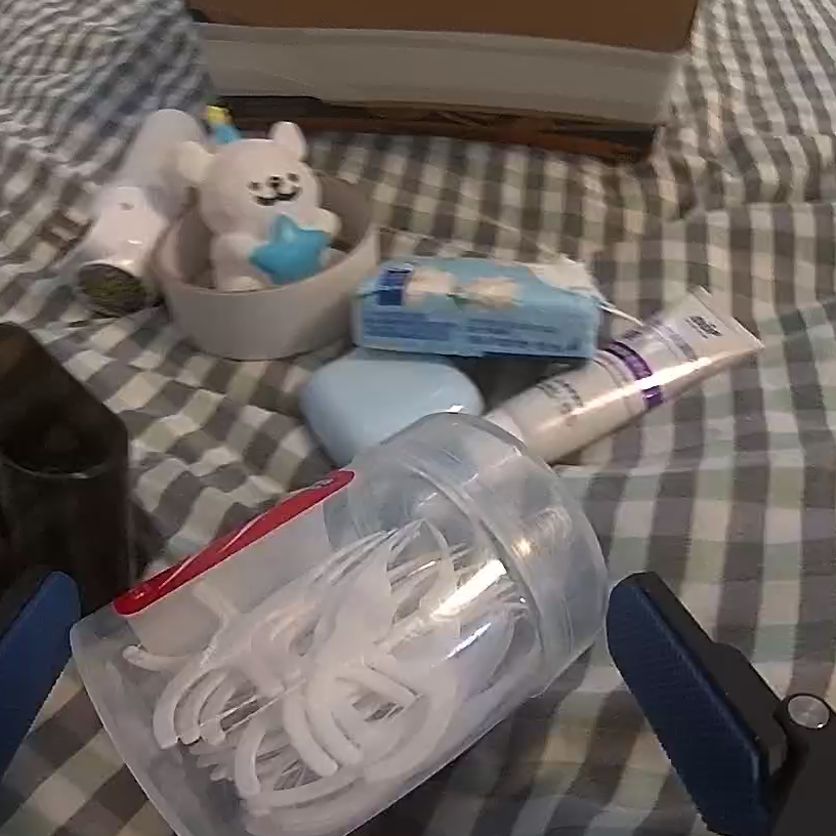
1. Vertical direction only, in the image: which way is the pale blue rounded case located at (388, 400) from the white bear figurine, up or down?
Down.
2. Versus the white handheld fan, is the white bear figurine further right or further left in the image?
Right.
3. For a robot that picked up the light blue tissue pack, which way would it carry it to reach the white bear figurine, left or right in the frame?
Left.
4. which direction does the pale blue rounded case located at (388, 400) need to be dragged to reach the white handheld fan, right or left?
Left.
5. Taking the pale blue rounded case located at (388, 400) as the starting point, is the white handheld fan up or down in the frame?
Up.
